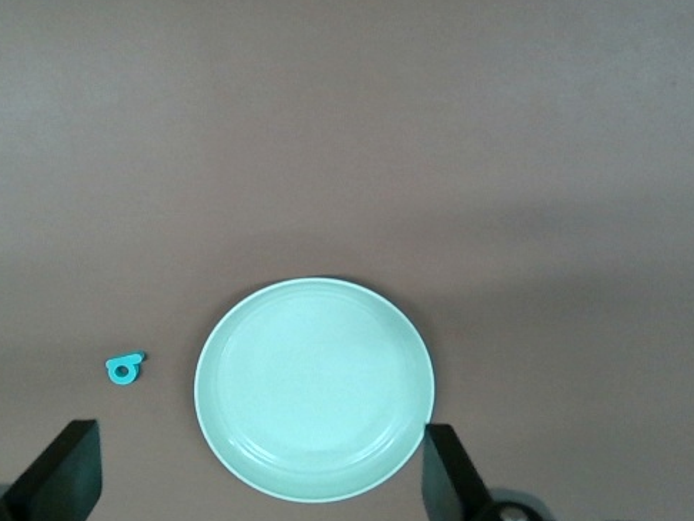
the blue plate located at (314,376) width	19.7 cm
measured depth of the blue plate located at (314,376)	47.6 cm
